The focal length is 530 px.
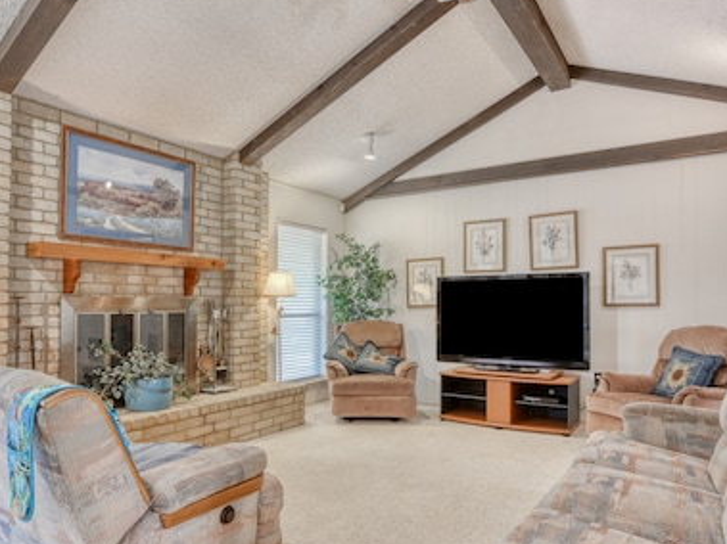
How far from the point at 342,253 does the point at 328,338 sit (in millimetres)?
1035

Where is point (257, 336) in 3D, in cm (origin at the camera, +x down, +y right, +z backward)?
(64, -103, -515)

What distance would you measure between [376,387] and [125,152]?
2.92 meters

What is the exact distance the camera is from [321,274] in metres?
6.26

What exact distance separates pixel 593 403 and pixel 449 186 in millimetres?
2843

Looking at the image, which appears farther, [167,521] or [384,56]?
[384,56]

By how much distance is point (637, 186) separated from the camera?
4984mm

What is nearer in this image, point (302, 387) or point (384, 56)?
point (384, 56)

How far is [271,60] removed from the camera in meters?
3.95

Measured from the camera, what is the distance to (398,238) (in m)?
6.23

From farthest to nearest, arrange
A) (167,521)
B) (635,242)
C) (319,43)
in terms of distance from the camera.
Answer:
1. (635,242)
2. (319,43)
3. (167,521)

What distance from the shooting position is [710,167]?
4.68m

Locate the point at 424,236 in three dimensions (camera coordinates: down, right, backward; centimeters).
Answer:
(-38, 69, -607)

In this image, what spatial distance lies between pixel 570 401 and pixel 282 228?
333 centimetres

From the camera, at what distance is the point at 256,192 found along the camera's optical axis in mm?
5263

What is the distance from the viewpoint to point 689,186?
4.75 metres

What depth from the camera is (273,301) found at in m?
5.47

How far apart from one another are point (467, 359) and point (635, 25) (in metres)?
3.04

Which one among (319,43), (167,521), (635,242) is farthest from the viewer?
(635,242)

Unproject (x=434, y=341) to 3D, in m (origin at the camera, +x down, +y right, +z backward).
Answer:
(0.80, 0.79, -5.89)

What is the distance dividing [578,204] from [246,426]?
374 centimetres

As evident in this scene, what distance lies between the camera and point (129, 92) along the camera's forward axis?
12.6 feet

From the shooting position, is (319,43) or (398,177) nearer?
(319,43)
